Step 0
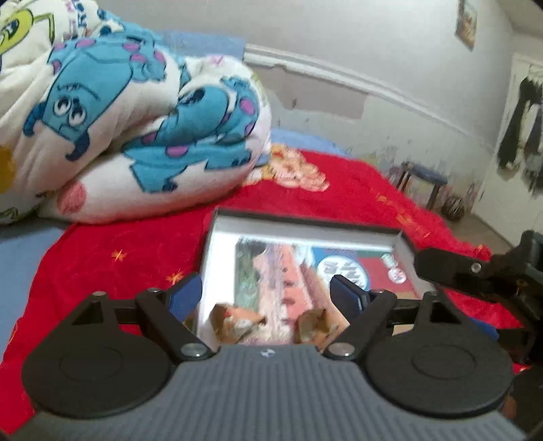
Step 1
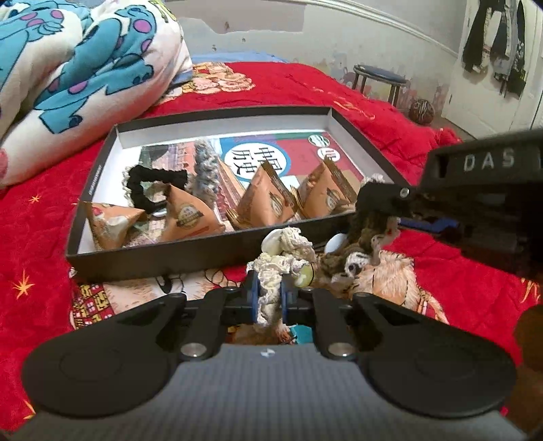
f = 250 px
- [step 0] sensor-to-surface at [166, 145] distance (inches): 14
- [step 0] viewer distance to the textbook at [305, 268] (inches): 13
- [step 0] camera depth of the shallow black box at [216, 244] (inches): 13
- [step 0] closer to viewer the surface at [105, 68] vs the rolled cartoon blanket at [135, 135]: surface at [105, 68]
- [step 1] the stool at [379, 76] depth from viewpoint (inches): 41
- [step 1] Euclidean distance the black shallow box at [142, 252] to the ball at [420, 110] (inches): 92
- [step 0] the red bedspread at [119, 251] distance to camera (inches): 11
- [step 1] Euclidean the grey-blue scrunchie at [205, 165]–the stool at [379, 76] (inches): 48
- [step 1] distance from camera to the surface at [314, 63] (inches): 50
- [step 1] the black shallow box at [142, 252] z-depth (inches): 6
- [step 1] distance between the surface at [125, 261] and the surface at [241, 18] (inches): 49
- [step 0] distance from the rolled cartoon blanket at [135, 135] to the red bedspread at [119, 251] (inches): 7
